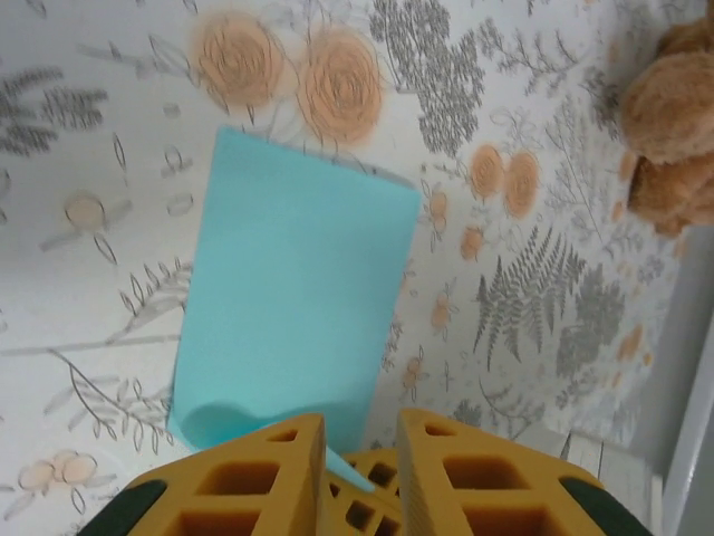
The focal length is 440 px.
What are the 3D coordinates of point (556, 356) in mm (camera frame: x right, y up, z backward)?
(168, -73, -359)

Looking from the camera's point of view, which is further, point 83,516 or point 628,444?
point 628,444

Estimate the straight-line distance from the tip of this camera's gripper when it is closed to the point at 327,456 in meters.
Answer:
0.10

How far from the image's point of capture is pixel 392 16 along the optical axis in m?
0.17

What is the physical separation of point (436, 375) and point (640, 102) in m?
0.23

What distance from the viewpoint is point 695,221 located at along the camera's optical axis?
1.498 feet

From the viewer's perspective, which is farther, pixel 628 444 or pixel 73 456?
pixel 628 444

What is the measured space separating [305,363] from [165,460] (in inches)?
2.40

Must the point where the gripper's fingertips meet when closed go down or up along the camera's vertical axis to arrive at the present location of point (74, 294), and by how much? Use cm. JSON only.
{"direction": "up", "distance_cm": 2.8}

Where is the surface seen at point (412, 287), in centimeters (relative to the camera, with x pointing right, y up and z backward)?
(2.9, -1.0, -21.7)

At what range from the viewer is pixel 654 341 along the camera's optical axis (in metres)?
0.58

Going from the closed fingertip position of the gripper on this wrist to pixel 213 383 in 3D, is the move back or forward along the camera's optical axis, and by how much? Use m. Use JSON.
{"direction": "forward", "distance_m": 0.062}

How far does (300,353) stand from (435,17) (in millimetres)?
155

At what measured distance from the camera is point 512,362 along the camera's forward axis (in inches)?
12.16

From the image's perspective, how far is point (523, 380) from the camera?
32.7cm

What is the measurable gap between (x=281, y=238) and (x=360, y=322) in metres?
0.06

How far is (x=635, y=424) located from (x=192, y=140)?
2.304 ft

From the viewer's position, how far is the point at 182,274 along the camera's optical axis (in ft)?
0.46

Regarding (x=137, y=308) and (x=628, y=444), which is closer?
(x=137, y=308)

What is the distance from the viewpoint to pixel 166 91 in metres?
0.12

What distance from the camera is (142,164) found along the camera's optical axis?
0.12 m

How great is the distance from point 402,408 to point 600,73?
269mm

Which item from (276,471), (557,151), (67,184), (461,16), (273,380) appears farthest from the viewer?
(557,151)

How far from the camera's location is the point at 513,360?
0.31 meters

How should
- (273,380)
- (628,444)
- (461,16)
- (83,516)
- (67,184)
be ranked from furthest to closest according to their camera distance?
(628,444)
(461,16)
(273,380)
(83,516)
(67,184)

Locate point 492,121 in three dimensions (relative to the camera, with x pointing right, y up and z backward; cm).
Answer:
(7.4, 7.8, -23.2)

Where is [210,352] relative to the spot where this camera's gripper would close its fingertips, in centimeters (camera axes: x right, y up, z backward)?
(-5.1, 0.6, -5.8)
